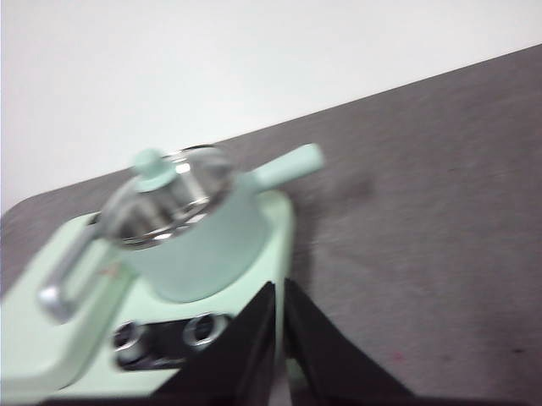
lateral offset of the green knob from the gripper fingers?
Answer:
Left: 12.0 cm
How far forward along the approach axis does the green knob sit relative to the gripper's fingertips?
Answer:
25.4 cm
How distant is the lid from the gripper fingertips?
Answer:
29.5 cm
